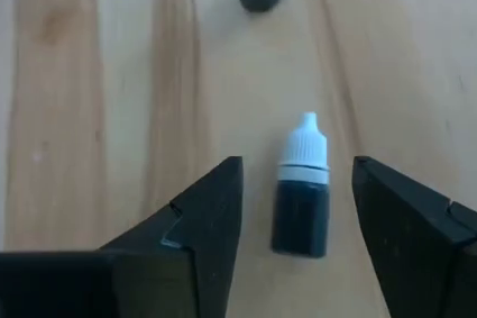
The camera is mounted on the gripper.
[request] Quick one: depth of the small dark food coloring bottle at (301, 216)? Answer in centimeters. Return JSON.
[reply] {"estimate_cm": 12.0}
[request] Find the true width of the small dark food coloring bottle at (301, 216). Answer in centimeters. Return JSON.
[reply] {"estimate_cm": 1.7}
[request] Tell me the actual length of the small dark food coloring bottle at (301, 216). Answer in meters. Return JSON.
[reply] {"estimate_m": 0.051}
